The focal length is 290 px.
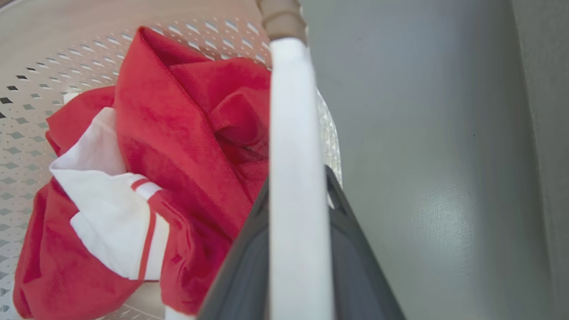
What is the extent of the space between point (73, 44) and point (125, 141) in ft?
0.263

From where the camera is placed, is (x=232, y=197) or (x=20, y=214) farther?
(x=20, y=214)

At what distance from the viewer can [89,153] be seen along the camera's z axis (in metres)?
0.186

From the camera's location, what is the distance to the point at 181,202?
149 millimetres

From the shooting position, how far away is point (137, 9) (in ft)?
0.502

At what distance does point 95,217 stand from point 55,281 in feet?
0.234

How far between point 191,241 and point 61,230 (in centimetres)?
14.6

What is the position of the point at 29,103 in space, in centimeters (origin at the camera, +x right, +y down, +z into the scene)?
(-20.7, -4.6, 22.5)

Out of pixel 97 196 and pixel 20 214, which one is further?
pixel 20 214

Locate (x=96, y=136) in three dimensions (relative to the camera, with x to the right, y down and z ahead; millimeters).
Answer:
(-124, -16, 187)

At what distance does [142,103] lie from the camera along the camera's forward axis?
16.2 centimetres

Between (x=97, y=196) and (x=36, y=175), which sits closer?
(x=97, y=196)

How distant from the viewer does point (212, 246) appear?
0.137 meters

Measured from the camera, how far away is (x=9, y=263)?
22.1 cm

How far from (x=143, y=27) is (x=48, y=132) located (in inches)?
5.92

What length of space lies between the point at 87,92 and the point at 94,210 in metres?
0.107

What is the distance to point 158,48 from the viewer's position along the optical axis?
6.53 inches

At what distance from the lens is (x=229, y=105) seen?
0.168 m

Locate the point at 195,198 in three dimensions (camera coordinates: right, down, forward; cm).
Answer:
(-4.6, 2.0, 14.8)

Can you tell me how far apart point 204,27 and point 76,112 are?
5.45 inches

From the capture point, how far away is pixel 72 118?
221mm
